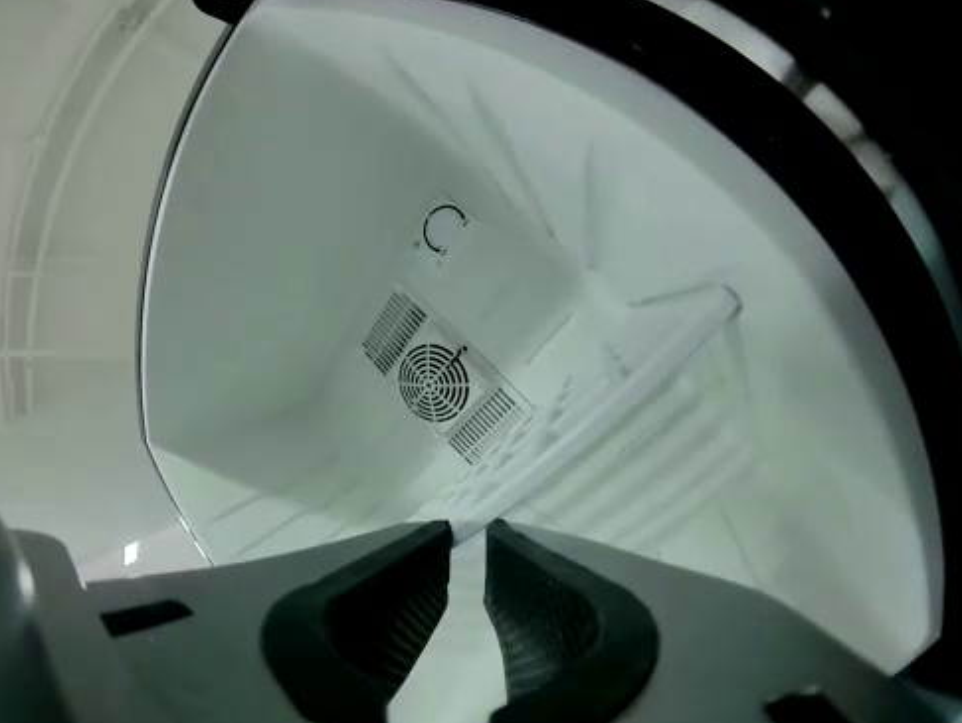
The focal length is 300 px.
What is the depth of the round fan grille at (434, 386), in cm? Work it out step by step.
Physical size ≈ 8.1 cm
Opposite edges: (434, 343), (434, 422)
Apparent size = 422 - 343 = 79 px
Distance = focal length × physical size / apparent size = 300 × 8.1 / 79 = 30.8 cm
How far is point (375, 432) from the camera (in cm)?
34.1
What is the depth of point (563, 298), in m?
0.237
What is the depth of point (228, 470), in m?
0.251
